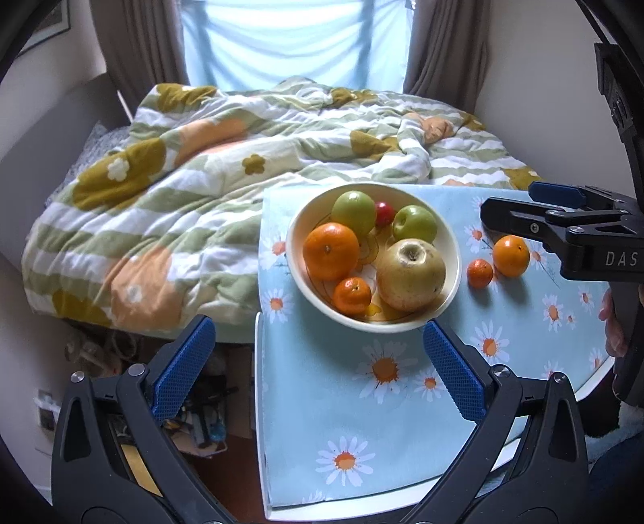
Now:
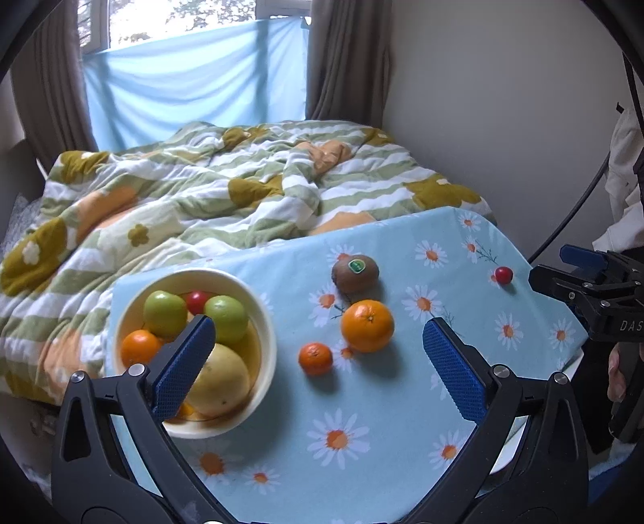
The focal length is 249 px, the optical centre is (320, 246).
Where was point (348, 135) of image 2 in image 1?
[448, 115]
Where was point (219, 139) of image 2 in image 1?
[328, 95]
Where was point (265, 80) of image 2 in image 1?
[367, 50]
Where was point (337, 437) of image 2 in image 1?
[490, 345]
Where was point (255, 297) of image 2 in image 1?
[437, 214]
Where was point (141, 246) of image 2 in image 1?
[255, 175]
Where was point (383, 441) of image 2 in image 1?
[517, 354]
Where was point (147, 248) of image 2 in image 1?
[261, 178]
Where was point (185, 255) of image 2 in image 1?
hidden
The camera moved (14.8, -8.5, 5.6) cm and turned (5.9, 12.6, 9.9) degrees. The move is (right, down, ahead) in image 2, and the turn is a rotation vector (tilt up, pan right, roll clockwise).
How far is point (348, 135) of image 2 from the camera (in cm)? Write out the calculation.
In image 1: (448, 115)
Lens distortion: too large to triangulate
Depth by eye ≈ 104.9 cm
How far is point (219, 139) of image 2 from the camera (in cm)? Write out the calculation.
In image 1: (328, 95)
Lens distortion: too large to triangulate
Depth by eye ≈ 94.8 cm
